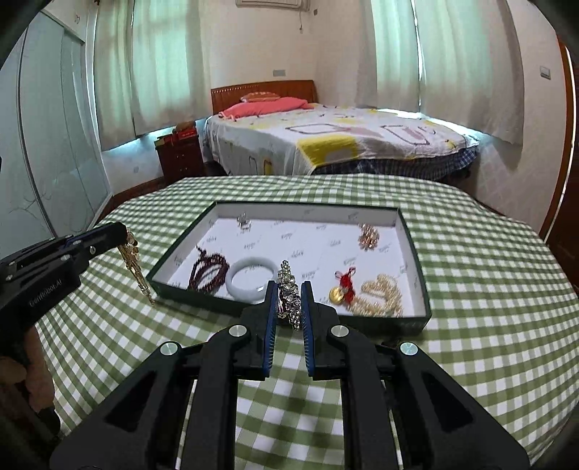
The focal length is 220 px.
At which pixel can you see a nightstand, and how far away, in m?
(179, 157), 1.973 m

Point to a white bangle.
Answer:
(250,280)

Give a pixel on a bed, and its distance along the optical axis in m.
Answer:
(326, 141), 0.660 m

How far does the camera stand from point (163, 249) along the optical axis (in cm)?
35.5

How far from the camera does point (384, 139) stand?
0.776 meters

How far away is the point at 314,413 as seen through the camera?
0.143 metres

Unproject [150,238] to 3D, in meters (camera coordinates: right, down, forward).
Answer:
(-0.280, 0.010, 0.387)

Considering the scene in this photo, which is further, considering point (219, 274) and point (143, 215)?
point (143, 215)

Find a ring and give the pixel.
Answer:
[244, 221]

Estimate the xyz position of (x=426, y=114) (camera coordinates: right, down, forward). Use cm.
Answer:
(110.1, -95.7, 135.7)

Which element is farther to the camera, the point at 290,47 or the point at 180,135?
the point at 290,47

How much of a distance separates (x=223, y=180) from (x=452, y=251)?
64.5 centimetres

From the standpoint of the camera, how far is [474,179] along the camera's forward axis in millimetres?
1225

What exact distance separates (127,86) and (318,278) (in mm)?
2661

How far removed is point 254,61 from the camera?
2.122 meters

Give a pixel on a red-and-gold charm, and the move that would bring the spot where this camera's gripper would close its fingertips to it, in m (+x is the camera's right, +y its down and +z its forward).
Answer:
(342,289), offset (0.060, 0.029, 0.118)

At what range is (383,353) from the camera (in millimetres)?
64

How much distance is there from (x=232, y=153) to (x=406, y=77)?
1.534 meters

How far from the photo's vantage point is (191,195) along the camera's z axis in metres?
0.540

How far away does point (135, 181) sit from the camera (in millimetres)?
2136

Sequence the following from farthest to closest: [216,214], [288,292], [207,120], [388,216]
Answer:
1. [207,120]
2. [216,214]
3. [388,216]
4. [288,292]

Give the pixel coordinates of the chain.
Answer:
[136, 266]

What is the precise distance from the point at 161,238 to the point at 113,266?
0.116m
